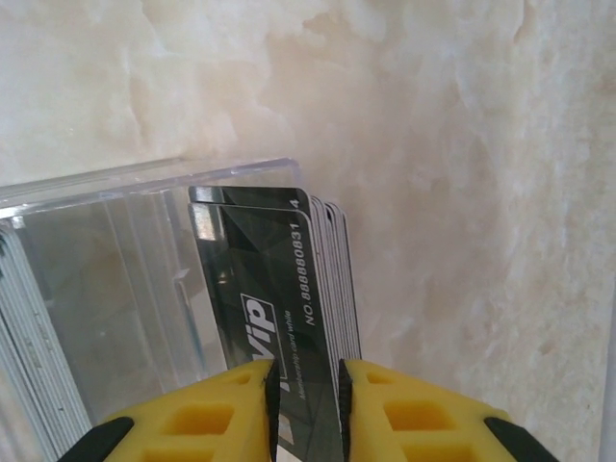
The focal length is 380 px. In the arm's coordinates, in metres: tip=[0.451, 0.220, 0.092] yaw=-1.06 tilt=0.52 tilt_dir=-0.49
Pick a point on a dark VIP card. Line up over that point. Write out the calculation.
Dark VIP card: pixel (269, 289)
Spot straight below the gripper: (300, 366)
Offset right in the image ≈ -0.004 m
Offset up in the image ≈ 0.019 m
Image right, in the arm's axes = (cos(yaw), sin(yaw)) = (cos(-1.06), sin(-1.06)) = (0.489, -0.872)
Image up, in the arm's axes = (-sin(yaw), cos(yaw)) = (0.872, 0.489)
Move = offset right × image right + offset up × image up = -0.004 × (0.489, -0.872) + 0.019 × (0.872, 0.489) = (0.015, 0.013) m
Target = tip + move = (0.451, 0.220) + (0.015, 0.013) = (0.466, 0.233) m
Distance to move = √(0.015² + 0.013²) = 0.01985 m
Already lined up (within 0.02 m)? 0.01985 < 0.02, so yes
